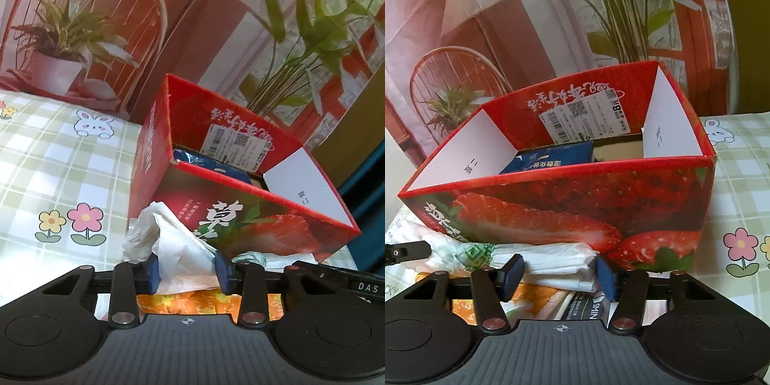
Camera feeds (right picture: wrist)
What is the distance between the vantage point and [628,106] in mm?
305

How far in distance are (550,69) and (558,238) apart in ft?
1.35

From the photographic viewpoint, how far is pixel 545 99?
1.069ft

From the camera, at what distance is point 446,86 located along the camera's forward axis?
48.5cm

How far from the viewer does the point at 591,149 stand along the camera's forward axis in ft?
1.00

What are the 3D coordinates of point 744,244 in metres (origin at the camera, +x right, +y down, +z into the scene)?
(0.174, 0.049, 0.176)

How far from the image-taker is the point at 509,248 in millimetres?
187

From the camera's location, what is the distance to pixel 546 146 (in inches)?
15.37

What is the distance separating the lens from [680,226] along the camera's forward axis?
0.438 ft

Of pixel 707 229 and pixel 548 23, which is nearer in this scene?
pixel 707 229

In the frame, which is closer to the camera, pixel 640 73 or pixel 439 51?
pixel 640 73

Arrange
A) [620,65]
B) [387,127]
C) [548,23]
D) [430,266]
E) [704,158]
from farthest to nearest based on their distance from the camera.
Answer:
[387,127], [548,23], [620,65], [430,266], [704,158]

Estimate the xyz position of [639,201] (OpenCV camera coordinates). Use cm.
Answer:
(3.6, 0.5, 12.5)

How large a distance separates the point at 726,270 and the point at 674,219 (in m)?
0.10

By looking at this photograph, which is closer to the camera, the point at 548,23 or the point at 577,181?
the point at 577,181

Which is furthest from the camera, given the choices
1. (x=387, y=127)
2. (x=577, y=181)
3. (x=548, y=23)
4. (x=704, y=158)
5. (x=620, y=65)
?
(x=387, y=127)

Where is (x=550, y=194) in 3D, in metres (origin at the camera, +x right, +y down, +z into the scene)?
(-0.017, 0.001, 0.139)

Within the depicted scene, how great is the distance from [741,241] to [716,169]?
0.12m

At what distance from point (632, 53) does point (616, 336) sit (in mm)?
485

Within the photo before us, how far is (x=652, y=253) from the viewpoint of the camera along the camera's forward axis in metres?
0.16

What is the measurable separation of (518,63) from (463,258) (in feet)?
1.42

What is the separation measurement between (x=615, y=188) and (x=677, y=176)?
0.04m

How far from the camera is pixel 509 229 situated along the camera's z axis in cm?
18.4
